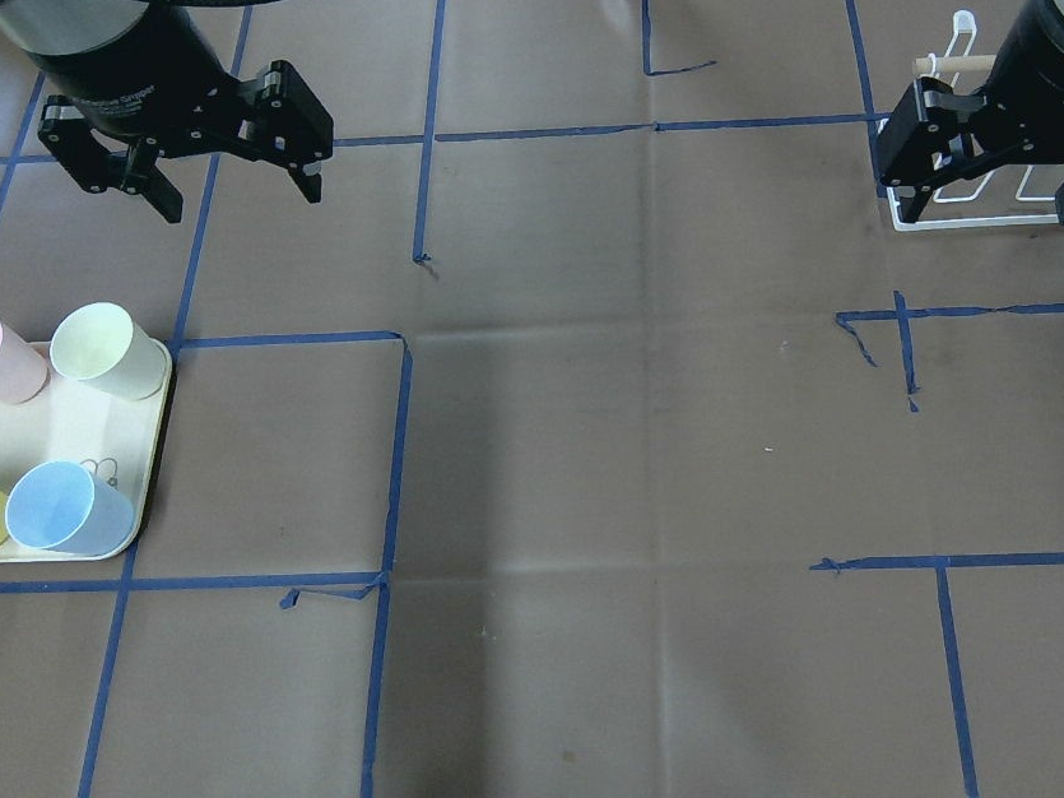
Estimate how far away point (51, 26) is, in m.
0.396
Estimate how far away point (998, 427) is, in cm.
82.6
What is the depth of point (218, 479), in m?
0.842
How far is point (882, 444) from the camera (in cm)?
82.4
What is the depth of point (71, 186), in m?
0.995
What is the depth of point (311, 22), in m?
1.084
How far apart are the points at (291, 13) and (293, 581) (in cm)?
68.8
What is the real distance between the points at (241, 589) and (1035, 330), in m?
0.779
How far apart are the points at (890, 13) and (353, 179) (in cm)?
64.0
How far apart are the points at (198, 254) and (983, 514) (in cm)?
82.8
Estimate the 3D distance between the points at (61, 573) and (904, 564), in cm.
75.7
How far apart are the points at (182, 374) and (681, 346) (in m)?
0.500
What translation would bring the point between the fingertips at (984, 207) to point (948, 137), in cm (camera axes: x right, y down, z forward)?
-4.1, -2.9, -5.6
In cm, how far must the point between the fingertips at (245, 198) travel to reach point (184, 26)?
15.3
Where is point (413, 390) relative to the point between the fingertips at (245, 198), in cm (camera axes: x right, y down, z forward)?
4.0, 14.3, 28.6
